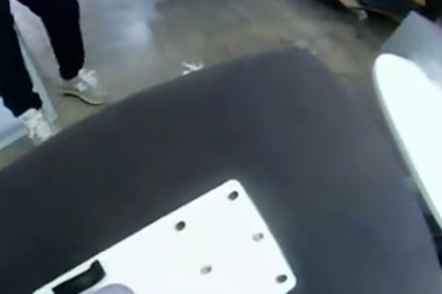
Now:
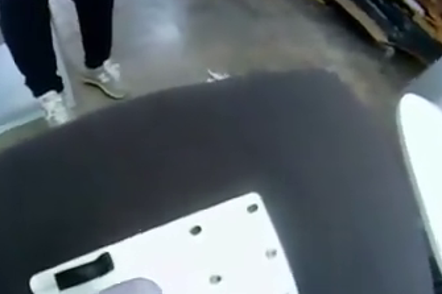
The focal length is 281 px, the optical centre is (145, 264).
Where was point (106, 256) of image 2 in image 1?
[96, 264]
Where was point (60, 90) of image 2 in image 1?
[38, 106]
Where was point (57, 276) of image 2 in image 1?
[55, 289]
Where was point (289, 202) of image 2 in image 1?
[271, 184]
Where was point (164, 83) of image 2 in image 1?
[141, 82]
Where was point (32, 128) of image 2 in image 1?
[18, 147]
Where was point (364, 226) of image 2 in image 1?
[352, 195]
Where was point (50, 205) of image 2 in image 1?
[40, 222]
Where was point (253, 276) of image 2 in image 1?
[243, 262]
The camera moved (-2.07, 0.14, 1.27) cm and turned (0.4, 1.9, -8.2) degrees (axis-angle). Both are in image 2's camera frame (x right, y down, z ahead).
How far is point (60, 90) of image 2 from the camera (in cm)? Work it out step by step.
In image 1: (38, 106)
Lens distortion: too large to triangulate
Estimated depth ~ 74.2 cm
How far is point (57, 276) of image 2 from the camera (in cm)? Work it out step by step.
In image 1: (55, 289)
Lens distortion: too large to triangulate
Estimated depth ~ 27.9 cm
